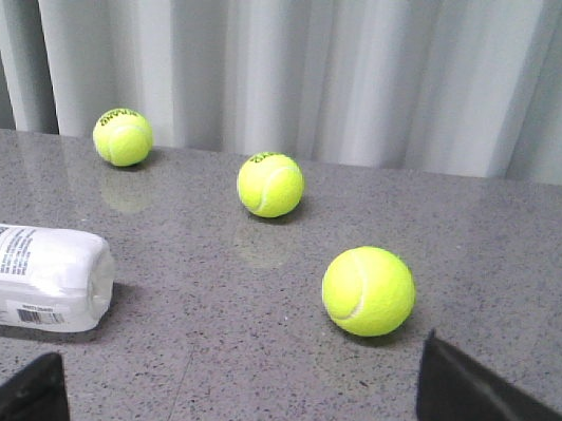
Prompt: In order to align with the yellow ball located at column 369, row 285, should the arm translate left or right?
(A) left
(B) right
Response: B

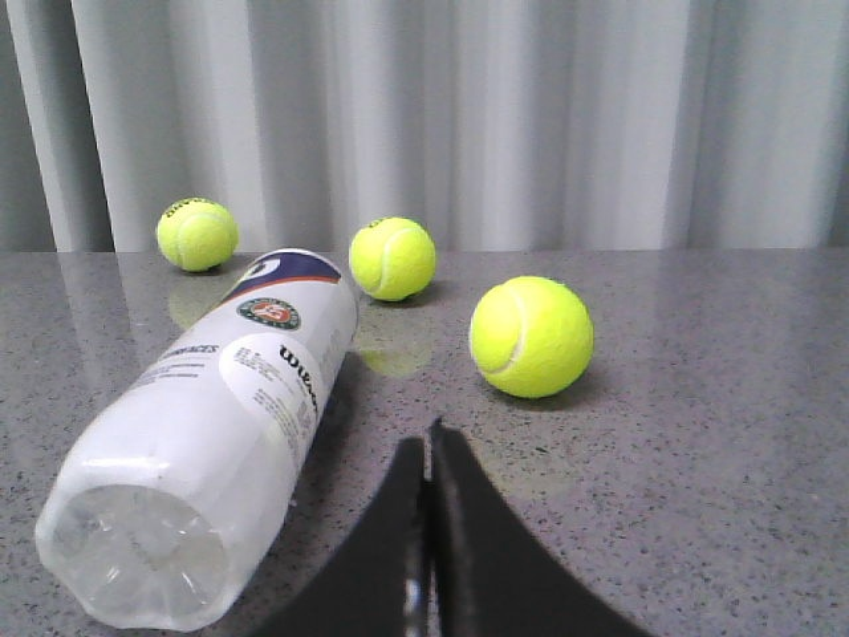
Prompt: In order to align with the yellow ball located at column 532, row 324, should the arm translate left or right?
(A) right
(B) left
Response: A

